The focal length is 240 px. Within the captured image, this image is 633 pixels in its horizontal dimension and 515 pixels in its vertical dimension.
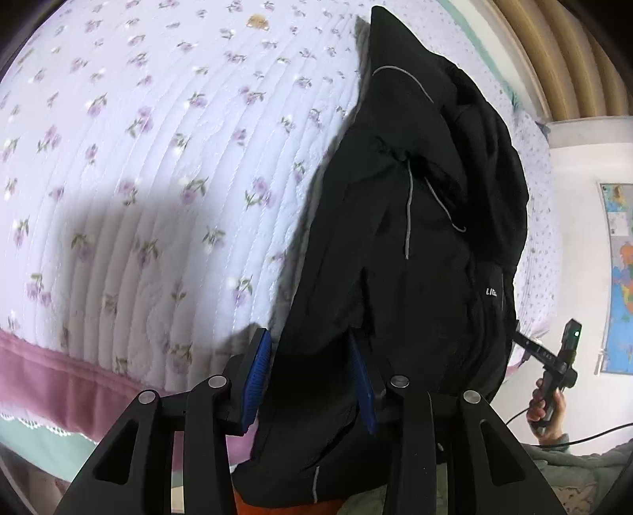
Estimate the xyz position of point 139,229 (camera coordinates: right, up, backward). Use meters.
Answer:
(-0.081, 0.020, -0.095)

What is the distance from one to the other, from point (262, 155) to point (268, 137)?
0.014 metres

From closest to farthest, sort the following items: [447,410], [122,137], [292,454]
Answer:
[447,410]
[122,137]
[292,454]

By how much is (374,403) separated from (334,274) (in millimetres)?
67

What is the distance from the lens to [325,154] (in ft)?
0.491

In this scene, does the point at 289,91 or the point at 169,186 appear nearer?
the point at 169,186

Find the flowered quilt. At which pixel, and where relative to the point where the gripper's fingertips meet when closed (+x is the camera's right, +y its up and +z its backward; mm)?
[158,159], offset (-77, 92, 32)

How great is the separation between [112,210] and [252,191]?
7.5 cm

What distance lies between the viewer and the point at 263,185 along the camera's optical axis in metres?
0.126

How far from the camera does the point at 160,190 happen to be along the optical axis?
0.100 meters

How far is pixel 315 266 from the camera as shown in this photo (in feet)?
0.395

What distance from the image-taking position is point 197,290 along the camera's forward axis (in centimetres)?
10.9

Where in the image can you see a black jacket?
(415, 238)

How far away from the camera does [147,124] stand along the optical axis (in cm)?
9.2

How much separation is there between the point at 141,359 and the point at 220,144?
0.118 metres

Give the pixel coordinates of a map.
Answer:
(621, 277)

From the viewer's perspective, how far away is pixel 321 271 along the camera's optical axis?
0.120 m

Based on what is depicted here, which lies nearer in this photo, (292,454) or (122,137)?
(122,137)

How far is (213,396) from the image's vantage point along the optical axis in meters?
0.069

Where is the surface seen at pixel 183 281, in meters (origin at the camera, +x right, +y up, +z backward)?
(-0.060, -0.005, -0.105)
